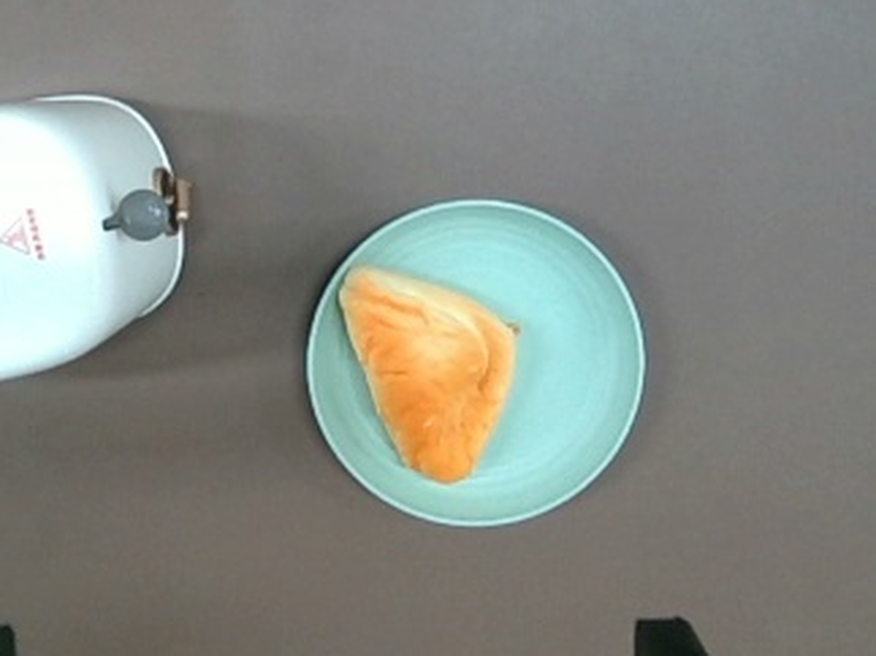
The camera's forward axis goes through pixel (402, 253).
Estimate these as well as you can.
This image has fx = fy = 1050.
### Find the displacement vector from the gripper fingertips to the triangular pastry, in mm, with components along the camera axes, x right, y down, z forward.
(27, 11, 441)

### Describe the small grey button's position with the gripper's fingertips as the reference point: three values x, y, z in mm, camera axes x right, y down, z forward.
(-112, -73, 340)

